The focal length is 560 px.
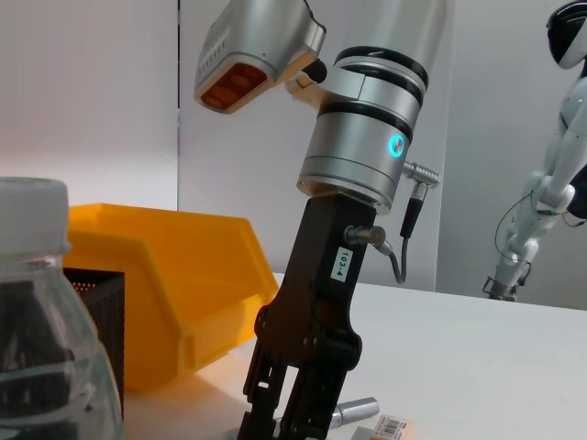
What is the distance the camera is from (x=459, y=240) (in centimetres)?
251.0

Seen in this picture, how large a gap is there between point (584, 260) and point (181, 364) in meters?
2.317

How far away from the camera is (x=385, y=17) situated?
1.051 ft

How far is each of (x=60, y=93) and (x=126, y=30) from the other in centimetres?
14.8

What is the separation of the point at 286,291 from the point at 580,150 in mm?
1589

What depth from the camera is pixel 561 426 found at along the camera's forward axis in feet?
1.297

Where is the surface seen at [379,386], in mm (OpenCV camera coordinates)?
(73, 132, 450)

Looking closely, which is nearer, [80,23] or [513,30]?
[80,23]

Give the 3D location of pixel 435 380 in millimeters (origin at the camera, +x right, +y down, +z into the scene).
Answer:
(122, 131, 464)

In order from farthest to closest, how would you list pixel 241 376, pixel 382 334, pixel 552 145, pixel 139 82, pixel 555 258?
pixel 555 258, pixel 552 145, pixel 139 82, pixel 382 334, pixel 241 376

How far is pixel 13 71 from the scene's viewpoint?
1.839 ft

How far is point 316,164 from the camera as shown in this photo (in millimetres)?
324

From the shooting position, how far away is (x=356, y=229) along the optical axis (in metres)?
0.317

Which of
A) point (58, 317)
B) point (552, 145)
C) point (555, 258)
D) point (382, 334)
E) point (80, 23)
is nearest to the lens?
point (58, 317)

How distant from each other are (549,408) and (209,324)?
26.2cm

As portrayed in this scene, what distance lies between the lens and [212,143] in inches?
33.26

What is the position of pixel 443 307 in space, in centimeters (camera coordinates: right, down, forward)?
(18.6, 10.2, 67.1)

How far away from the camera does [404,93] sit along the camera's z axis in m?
0.321

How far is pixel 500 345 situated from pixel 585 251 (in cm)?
202.2

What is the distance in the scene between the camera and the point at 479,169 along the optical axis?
2.455m

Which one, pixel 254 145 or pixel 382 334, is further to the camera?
pixel 254 145

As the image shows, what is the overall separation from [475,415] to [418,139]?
0.445m

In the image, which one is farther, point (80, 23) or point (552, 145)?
point (552, 145)
